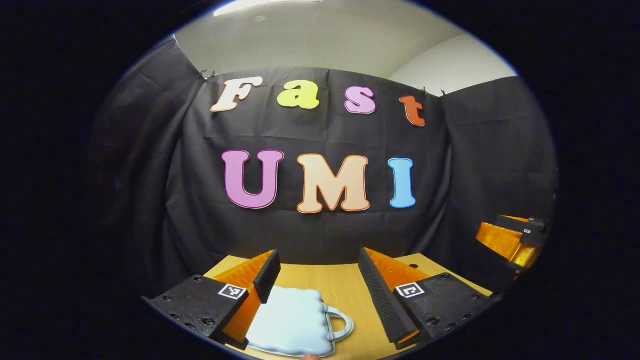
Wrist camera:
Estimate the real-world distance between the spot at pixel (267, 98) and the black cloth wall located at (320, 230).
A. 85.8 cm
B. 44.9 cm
A
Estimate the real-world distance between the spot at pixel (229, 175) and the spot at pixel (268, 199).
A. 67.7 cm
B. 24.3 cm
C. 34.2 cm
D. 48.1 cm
B
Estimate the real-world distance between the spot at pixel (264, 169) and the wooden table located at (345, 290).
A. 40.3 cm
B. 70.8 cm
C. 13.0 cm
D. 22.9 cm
B
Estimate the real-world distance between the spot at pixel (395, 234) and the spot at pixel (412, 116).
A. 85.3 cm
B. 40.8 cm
A
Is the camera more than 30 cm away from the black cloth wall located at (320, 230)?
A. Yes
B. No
A
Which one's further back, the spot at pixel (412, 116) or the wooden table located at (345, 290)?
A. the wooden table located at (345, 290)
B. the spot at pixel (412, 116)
B
